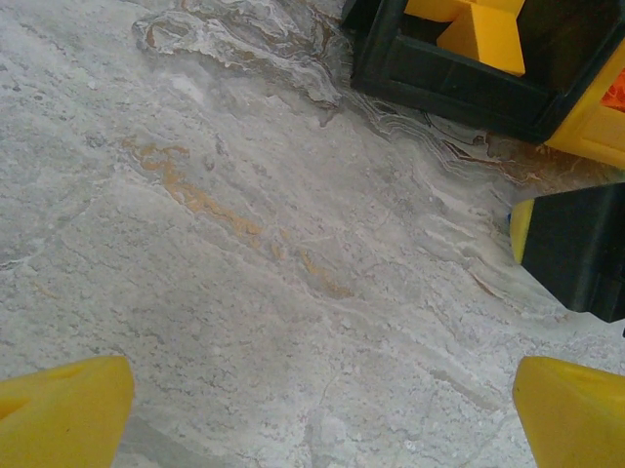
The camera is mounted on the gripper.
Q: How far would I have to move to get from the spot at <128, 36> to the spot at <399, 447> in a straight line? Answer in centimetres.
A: Looks like 23.2 centimetres.
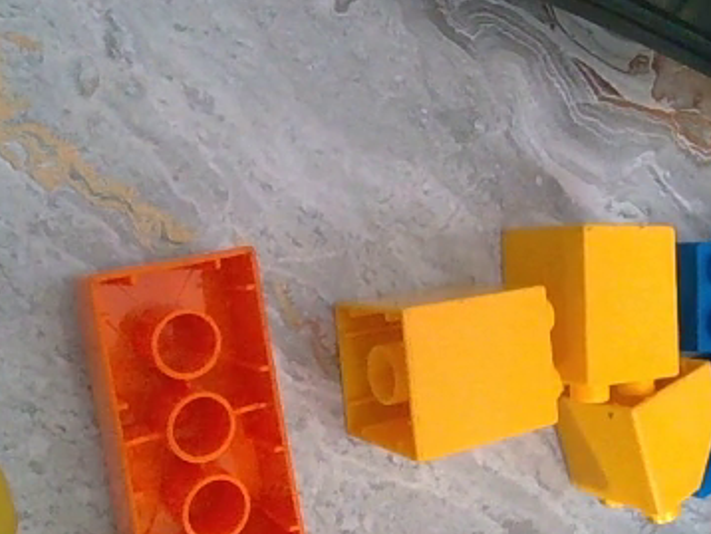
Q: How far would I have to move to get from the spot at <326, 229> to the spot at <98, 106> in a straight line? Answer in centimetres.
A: Looks like 5.8 centimetres.
